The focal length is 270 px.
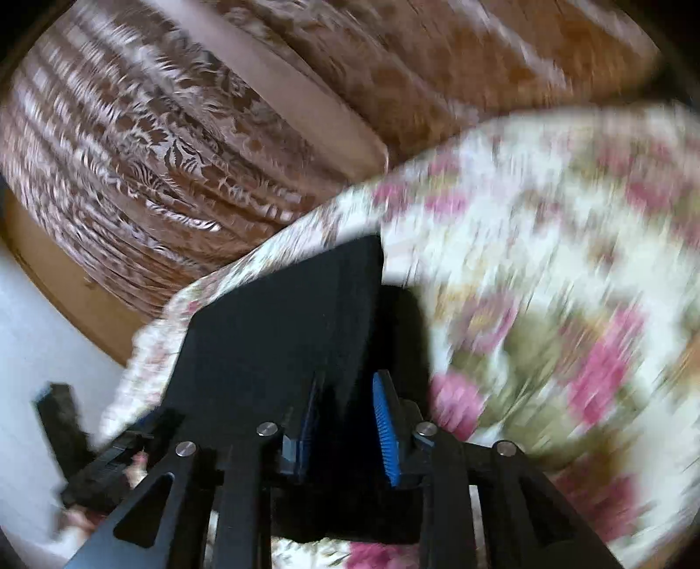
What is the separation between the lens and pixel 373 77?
34.1 centimetres

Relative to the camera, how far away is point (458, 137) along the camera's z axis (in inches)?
16.23

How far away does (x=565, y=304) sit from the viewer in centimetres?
14.0

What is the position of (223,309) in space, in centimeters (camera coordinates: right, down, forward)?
(-13.5, 0.4, 27.9)

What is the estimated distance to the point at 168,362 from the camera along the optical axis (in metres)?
0.554

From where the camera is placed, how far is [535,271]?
0.172 m

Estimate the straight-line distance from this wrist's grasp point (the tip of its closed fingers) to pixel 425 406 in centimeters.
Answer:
6.2

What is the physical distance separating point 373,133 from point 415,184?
13.4cm

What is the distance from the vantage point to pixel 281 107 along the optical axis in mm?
367

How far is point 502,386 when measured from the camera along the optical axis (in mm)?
136

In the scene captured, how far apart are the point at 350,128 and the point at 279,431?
18.49 inches

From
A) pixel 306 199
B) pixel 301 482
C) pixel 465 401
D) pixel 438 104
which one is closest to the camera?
pixel 301 482

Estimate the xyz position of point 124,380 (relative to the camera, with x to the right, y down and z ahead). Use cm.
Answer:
(-87.3, 29.5, 77.3)

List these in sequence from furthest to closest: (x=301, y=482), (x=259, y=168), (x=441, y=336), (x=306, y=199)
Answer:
(x=306, y=199) > (x=259, y=168) > (x=441, y=336) > (x=301, y=482)

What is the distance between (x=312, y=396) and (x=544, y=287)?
0.585 feet

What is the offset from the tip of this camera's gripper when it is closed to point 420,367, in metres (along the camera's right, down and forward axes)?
(0.051, 0.006, 0.047)

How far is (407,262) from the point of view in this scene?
270 millimetres

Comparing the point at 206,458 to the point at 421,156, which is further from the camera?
the point at 421,156

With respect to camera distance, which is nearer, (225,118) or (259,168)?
(225,118)

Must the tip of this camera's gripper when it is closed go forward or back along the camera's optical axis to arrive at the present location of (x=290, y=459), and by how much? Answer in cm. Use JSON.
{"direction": "back", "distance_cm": 6.1}

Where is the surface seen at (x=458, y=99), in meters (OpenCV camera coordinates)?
(0.225, -0.408, 0.379)

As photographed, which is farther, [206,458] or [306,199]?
[306,199]

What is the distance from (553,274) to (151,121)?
2.450 ft

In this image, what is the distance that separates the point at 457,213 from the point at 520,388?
215mm

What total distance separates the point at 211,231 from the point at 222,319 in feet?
1.502

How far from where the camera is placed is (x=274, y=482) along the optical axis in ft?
0.205

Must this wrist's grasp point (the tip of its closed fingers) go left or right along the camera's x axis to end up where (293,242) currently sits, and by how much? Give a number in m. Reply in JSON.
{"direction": "left", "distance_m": 0.098}
